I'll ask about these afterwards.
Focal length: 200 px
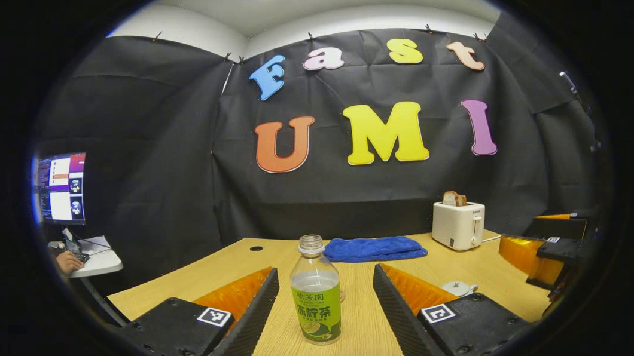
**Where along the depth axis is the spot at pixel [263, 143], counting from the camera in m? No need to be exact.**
0.94 meters

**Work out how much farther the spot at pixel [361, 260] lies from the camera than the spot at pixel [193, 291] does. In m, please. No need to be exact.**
0.21 meters

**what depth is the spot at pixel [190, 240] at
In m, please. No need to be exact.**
0.78 meters

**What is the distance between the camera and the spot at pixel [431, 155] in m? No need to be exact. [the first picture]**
0.74 meters

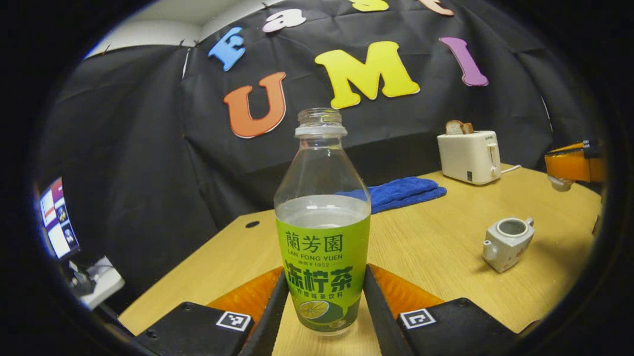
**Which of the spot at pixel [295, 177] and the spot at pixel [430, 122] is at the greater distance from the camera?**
The spot at pixel [430, 122]

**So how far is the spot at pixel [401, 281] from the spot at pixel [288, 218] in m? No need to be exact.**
0.09 meters

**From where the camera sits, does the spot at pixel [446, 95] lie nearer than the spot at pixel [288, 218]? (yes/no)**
No

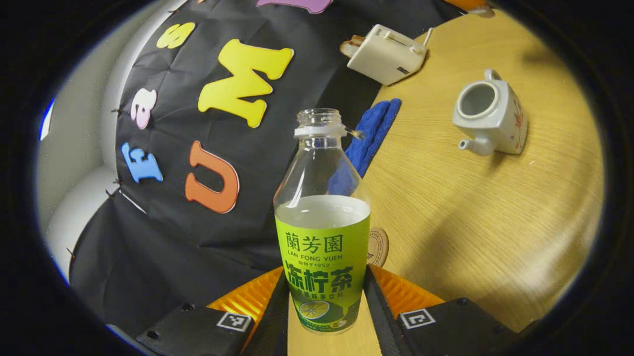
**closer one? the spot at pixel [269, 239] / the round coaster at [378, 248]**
The round coaster at [378, 248]

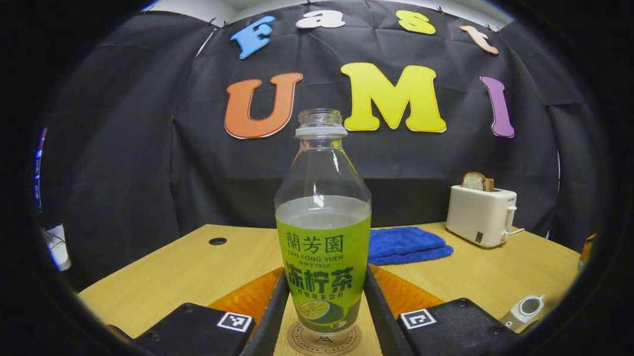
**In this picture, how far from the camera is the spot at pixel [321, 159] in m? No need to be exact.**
0.11 meters

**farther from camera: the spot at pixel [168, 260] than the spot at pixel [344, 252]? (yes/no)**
Yes

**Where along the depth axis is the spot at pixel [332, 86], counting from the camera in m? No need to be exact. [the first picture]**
0.90 meters

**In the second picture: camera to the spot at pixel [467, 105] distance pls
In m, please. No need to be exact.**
0.56 meters

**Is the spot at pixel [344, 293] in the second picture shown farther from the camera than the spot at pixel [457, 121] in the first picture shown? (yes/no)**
No

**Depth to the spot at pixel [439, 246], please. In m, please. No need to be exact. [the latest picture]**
0.36 meters

